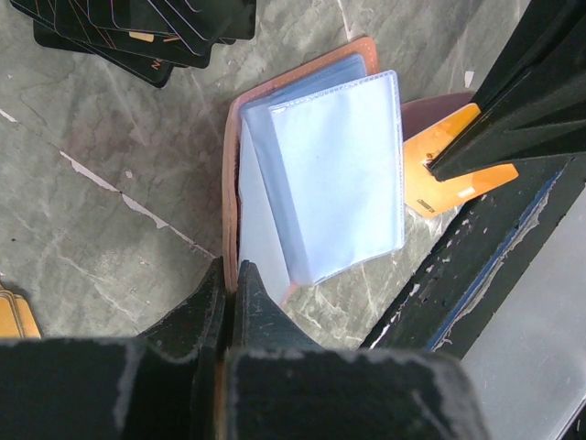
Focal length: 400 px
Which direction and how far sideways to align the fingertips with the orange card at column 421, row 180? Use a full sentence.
The arm's lateral step to align the jaws with the orange card at column 421, row 180 is 0.091 meters right.

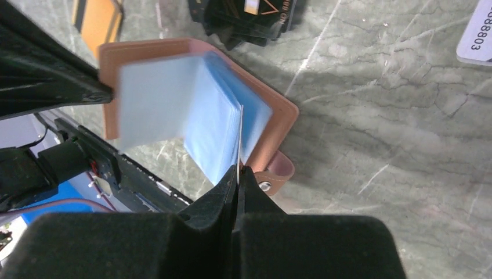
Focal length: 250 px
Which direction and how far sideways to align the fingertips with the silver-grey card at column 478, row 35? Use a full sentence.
The arm's lateral step to align the jaws with the silver-grey card at column 478, row 35 is 0.094 meters right.

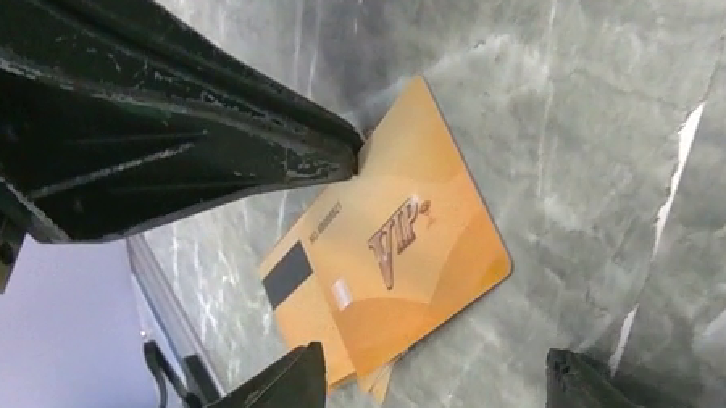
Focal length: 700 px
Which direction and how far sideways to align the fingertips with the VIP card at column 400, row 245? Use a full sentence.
The arm's lateral step to align the jaws with the VIP card at column 400, row 245 is 0.011 meters left.

